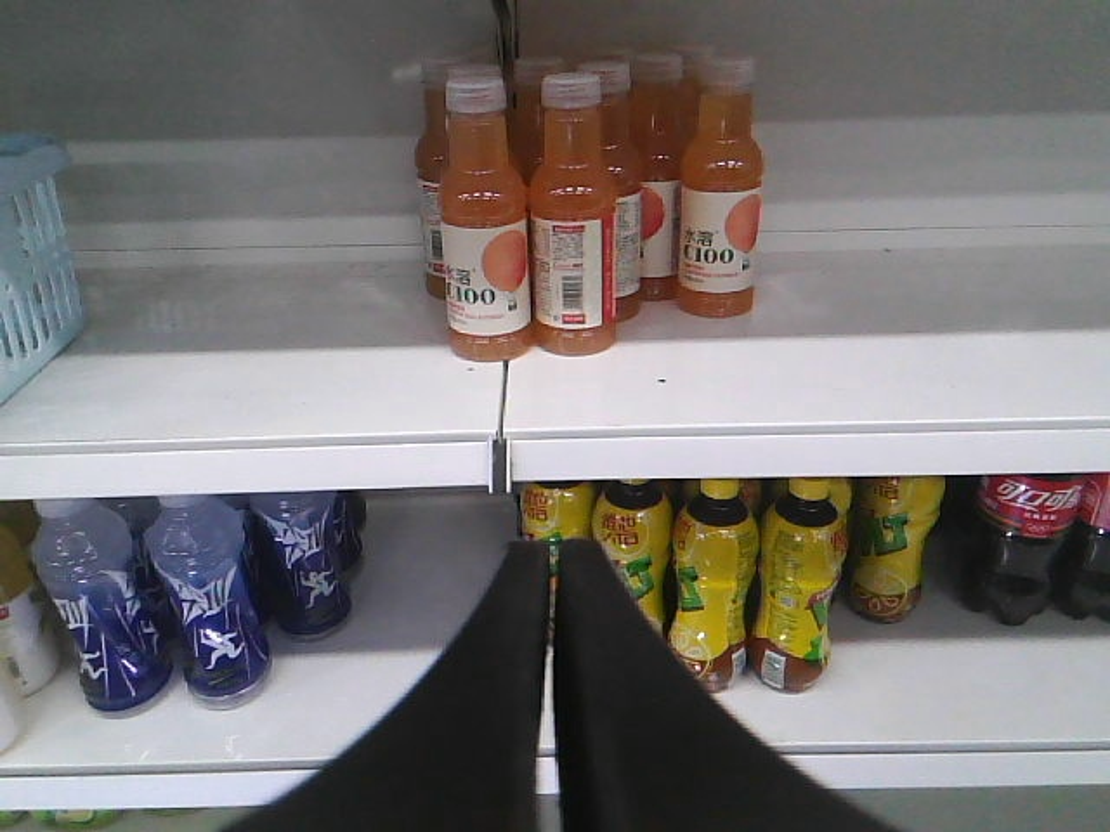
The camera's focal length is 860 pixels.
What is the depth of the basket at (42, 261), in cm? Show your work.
Actual size ~ 17.2 cm
Opposite edges: (42, 136), (42, 368)
Size in the image = 368 - 136 = 232 px
Depth = focal length * actual size / size in the image = 860 * 17.2 / 232 = 63.8 cm
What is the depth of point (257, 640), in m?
0.736
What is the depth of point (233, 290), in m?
0.787
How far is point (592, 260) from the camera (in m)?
0.615
